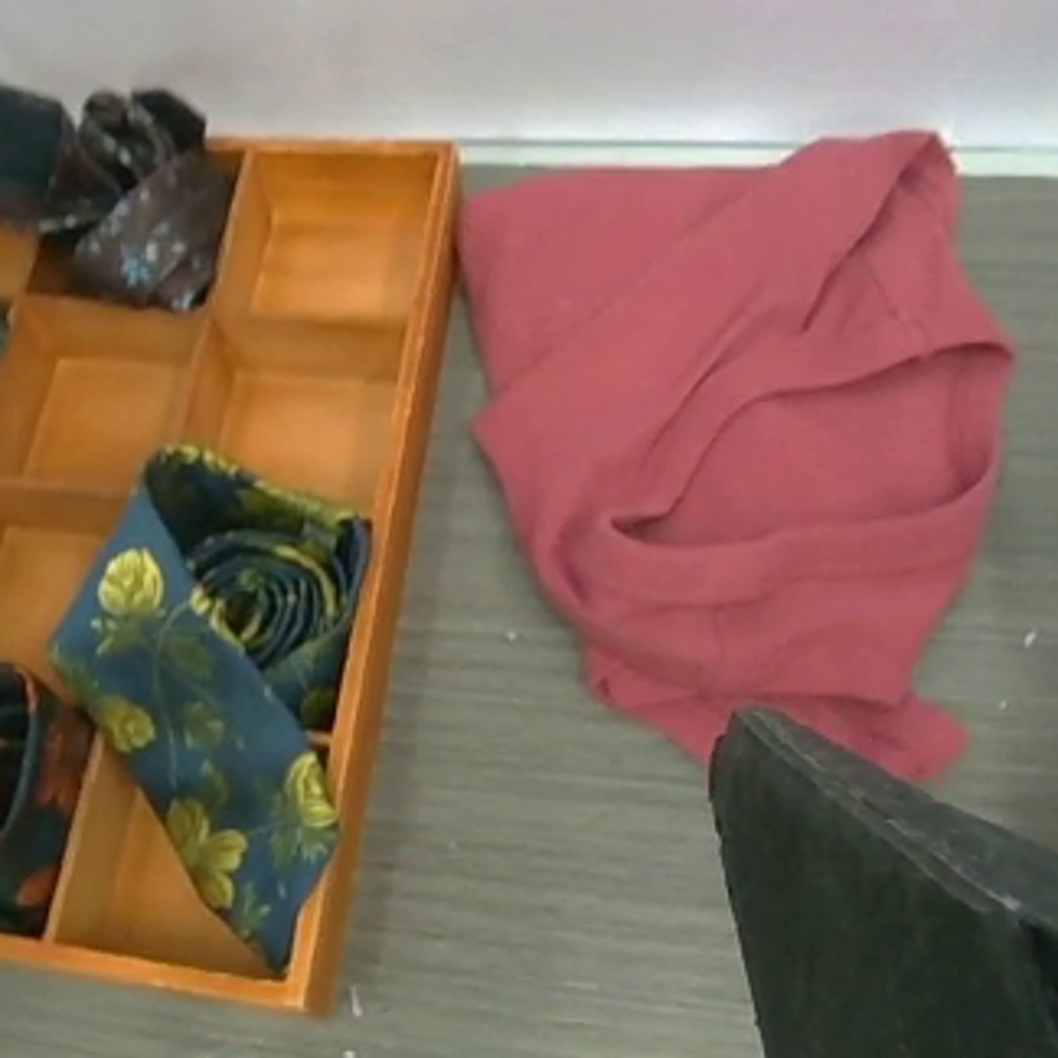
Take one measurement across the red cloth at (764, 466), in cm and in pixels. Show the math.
Real span: about 18.4 cm
Opposite edges: (502, 487), (1000, 448)
Span in pixels = sqrt((1000 - 502)^2 + (487 - 448)^2) = 500 px
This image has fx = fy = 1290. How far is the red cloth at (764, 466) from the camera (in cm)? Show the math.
Depth = focal length * real span / span in pixels = 1290 * 18.4 / 500 = 47.5 cm
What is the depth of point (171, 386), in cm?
55.5
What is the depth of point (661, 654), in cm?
44.0
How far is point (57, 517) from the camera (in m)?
0.52
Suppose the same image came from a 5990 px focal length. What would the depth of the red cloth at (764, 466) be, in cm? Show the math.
Depth = focal length * real span / span in pixels = 5990 * 18.4 / 500 = 220.4 cm
